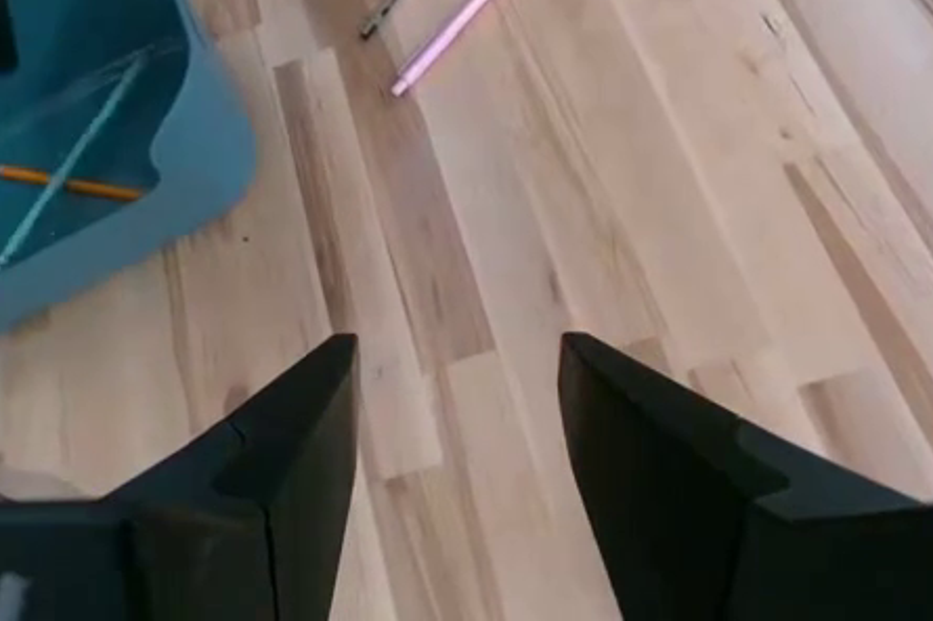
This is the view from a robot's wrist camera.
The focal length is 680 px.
What's the sideways direction that gets the gripper in line with the dark thin stick seen at (391,3)?
A) right
B) left
=> B)
Is rightward gripper motion going to take it away from the pale thin stick seen at (468,11)?
A) Yes
B) No
=> B)
Is the gripper's fingertip position short of the dark thin stick seen at (391,3) after moving 18 centimetres forward?
A) Yes
B) No
=> A)
Is advancing the gripper 90 centimetres enough to take its fingertips past the pale thin stick seen at (468,11)?
A) No
B) Yes
=> B)
